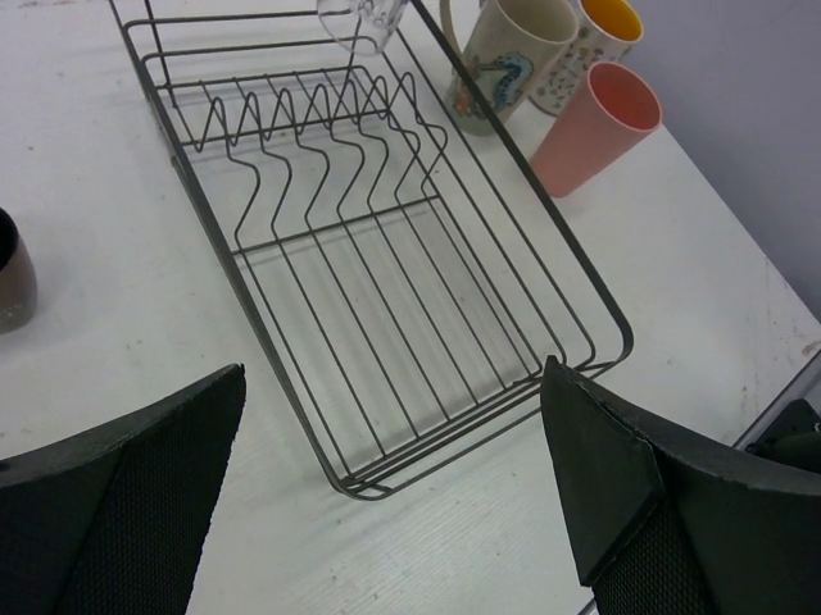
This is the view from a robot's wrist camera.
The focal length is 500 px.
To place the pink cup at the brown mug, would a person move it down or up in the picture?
down

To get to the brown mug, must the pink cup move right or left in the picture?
left

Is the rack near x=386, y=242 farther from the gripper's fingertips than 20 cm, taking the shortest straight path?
yes

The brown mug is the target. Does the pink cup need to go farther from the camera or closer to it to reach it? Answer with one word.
closer

